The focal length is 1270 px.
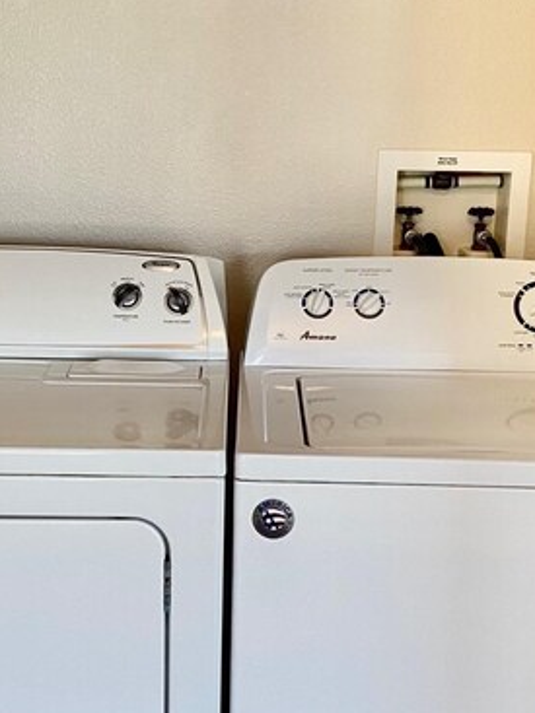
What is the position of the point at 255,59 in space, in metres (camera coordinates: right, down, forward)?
(-0.02, -0.56, 2.38)

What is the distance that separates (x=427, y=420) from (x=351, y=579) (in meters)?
0.30

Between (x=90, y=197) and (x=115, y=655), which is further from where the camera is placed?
(x=90, y=197)

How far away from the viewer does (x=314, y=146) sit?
2414 mm

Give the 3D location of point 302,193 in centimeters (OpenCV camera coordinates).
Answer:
(7, -31, 244)

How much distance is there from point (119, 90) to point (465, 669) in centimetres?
124

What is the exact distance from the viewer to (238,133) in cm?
241

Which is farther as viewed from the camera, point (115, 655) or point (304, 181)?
point (304, 181)

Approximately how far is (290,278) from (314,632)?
0.74 meters

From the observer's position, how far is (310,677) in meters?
1.80

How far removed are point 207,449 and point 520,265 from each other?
845 millimetres

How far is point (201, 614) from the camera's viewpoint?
1771mm

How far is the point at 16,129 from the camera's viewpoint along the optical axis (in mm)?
2395

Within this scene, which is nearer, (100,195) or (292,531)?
(292,531)

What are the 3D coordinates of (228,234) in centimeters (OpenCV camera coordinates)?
(-8, -24, 246)

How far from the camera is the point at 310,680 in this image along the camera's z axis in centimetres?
180

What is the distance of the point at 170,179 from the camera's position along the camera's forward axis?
7.95ft

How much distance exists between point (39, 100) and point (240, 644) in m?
1.14

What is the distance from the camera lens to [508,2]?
2367mm

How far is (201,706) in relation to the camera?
5.92 ft

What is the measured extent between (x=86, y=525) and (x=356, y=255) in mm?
922
